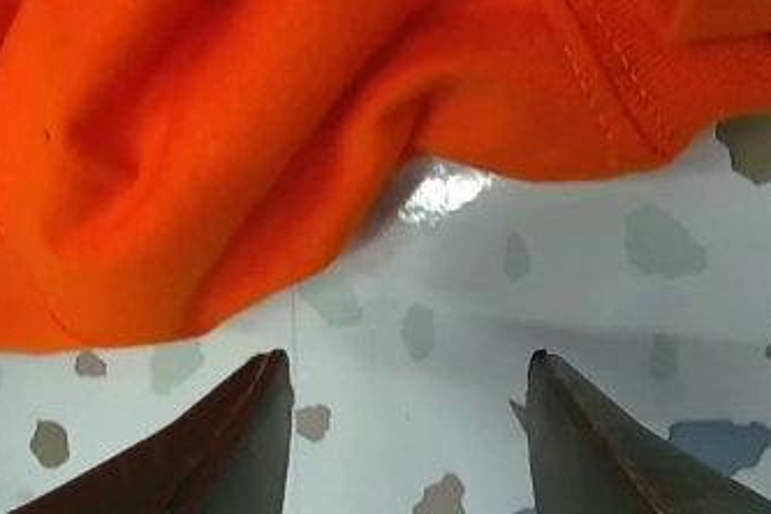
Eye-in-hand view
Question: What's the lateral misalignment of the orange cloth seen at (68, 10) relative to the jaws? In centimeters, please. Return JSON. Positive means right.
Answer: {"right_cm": -5.3}

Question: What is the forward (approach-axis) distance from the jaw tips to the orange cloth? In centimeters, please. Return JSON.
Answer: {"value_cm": 4.1}

